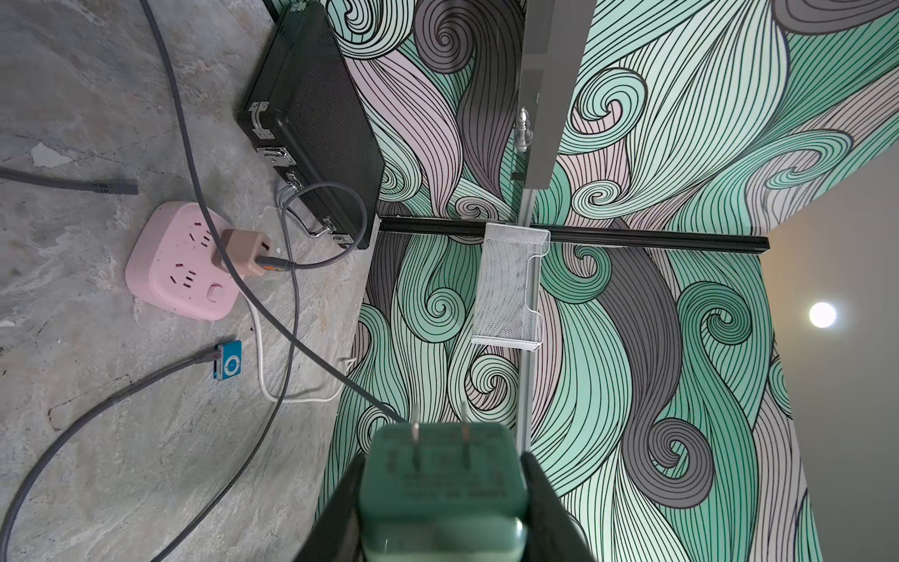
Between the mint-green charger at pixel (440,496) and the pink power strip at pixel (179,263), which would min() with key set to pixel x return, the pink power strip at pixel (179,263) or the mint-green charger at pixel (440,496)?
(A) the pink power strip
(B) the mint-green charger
(A) the pink power strip
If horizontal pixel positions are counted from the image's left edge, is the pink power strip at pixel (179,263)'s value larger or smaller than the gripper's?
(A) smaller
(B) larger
(A) smaller
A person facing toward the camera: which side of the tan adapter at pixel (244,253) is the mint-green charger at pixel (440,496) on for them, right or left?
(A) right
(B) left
(B) left
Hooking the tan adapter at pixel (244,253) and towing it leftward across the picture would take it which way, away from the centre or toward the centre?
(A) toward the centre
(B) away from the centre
(B) away from the centre
